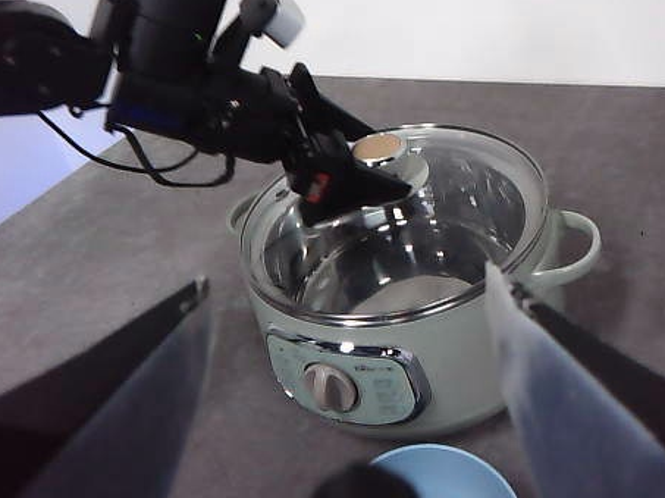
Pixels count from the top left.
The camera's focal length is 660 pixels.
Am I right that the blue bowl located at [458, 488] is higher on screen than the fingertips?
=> No.
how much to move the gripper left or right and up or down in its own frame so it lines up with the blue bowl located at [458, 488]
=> The gripper should go 6.7cm to the right and 27.3cm down.
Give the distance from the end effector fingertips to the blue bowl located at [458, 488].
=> Estimated at 34.8cm.
